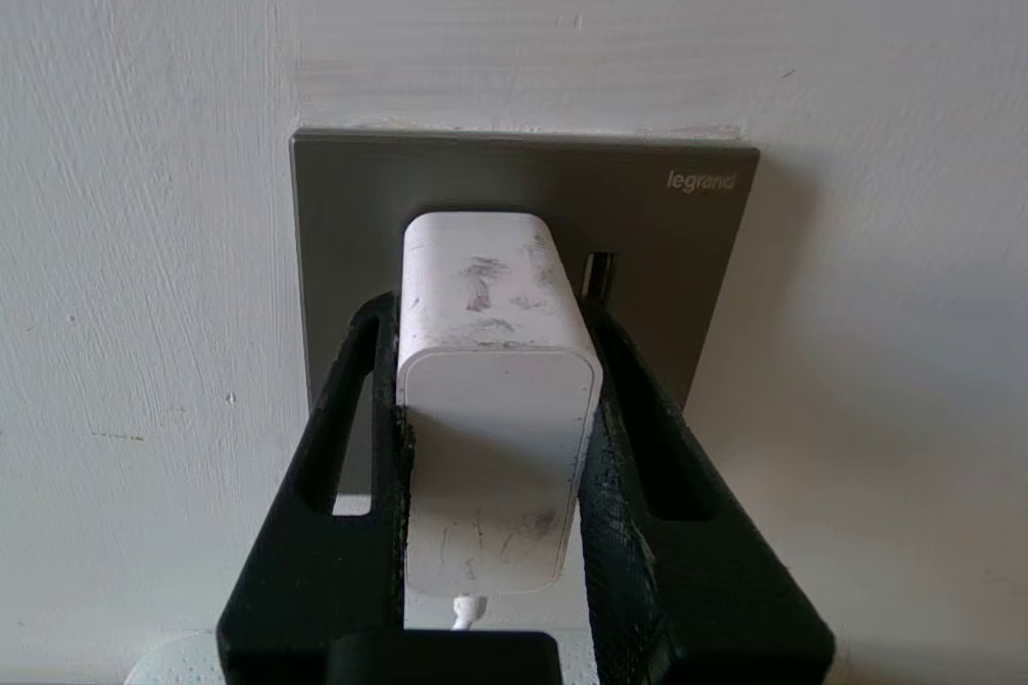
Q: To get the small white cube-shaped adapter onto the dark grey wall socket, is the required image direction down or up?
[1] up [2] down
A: [1]
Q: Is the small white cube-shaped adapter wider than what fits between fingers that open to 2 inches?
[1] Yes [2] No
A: [2]
